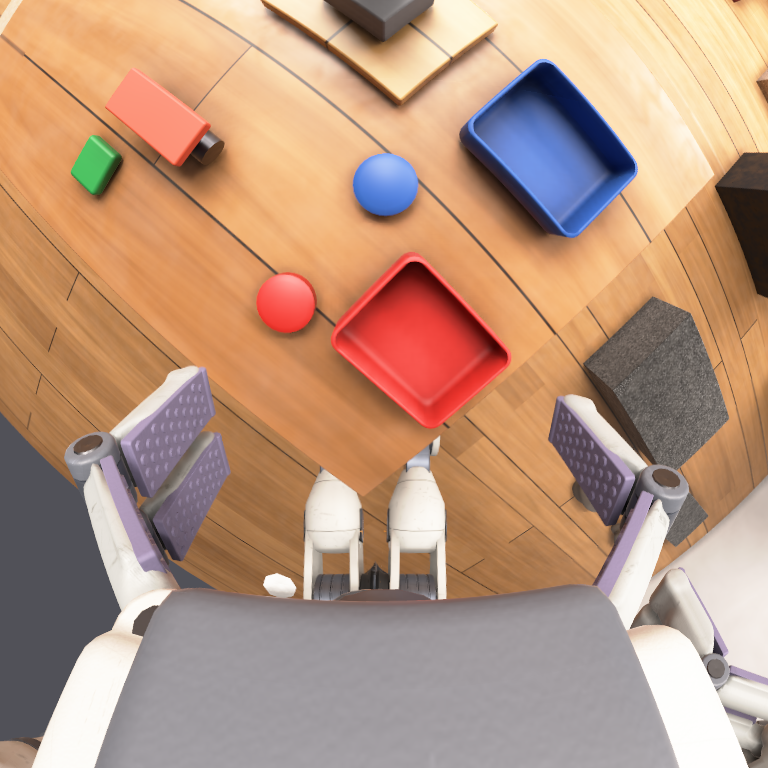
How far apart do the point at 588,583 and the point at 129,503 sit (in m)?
2.20

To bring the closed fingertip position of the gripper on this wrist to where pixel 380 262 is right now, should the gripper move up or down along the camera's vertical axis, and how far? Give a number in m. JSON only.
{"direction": "up", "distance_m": 0.101}

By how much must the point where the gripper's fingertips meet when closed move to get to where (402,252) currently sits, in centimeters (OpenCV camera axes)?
(1.3, -10.7, 13.6)

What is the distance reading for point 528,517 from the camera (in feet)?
4.66

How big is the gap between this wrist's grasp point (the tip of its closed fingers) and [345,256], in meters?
0.17

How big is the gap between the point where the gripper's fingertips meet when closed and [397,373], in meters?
0.17

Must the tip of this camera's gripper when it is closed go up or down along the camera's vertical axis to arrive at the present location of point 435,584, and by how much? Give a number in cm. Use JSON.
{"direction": "down", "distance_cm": 33.4}

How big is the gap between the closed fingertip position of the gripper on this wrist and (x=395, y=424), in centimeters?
19.7

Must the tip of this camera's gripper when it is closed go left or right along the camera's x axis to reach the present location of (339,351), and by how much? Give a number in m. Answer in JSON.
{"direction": "left", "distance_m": 0.031}

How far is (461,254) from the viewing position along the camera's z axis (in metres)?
0.27

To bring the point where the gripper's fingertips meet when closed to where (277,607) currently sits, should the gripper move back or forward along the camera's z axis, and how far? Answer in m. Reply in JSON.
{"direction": "back", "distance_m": 0.112}

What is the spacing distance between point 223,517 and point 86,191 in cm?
143.8

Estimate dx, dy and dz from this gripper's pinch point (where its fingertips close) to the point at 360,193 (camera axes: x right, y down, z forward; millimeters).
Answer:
(-16, -140, 106)

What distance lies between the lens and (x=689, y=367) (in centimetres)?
92.9

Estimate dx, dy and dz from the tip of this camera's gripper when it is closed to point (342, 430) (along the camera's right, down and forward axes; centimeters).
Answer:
(-3.6, 2.7, 19.8)

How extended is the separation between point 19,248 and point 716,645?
1.82m

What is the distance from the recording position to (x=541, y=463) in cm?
130.6

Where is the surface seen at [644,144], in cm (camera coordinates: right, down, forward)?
(21.0, -19.3, 22.2)

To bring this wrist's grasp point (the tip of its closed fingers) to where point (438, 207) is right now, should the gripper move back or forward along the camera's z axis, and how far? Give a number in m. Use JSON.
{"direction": "forward", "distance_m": 0.122}

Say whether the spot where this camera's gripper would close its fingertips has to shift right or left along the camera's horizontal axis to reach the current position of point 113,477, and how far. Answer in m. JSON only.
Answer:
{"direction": "left", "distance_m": 0.058}
